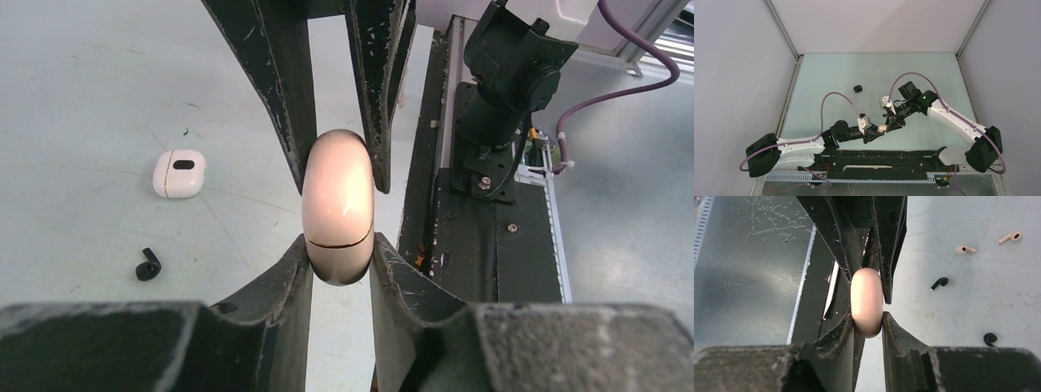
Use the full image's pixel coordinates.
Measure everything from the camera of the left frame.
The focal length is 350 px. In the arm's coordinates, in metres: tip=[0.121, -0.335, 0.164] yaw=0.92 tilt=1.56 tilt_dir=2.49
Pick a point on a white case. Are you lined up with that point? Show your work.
White case: at (178, 173)
Where the gripper would land if lowered straight down: (344, 238)
Error right in the image ~ -0.143 m
Error up in the image ~ 0.142 m
Image right, in the arm's axes = (cos(yaw), sin(yaw)) = (cos(0.92), sin(0.92)) = (0.606, 0.796)
Image up, in the arm's axes = (-sin(yaw), cos(yaw)) = (-0.796, 0.606)
Move = error right * image right + error up * image up = -0.143 * (0.606, 0.796) + 0.142 * (-0.796, 0.606) = (-0.200, -0.028) m
Goal = tip + move = (0.121, -0.335) + (-0.200, -0.028) = (-0.079, -0.363) m
Distance to move = sqrt((-0.200)**2 + (-0.028)**2) = 0.202 m
Lined up (within 0.02 m)? 0.202 >= 0.02, so no
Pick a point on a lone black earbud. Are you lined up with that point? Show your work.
Lone black earbud: at (148, 265)
Where the gripper would land if lowered straight down: (344, 238)
Error right in the image ~ -0.149 m
Error up in the image ~ 0.057 m (as if seen from straight overhead; perspective puts the point's pixel below the landing spot)
Image right, in the arm's axes = (cos(yaw), sin(yaw)) = (cos(0.92), sin(0.92)) = (0.606, 0.796)
Image up, in the arm's axes = (-sin(yaw), cos(yaw)) = (-0.796, 0.606)
Move = error right * image right + error up * image up = -0.149 * (0.606, 0.796) + 0.057 * (-0.796, 0.606) = (-0.136, -0.084) m
Goal = tip + move = (0.121, -0.335) + (-0.136, -0.084) = (-0.015, -0.419) m
Distance to move = sqrt((-0.136)**2 + (-0.084)**2) = 0.160 m
Lined up (within 0.02 m)? 0.160 >= 0.02, so no
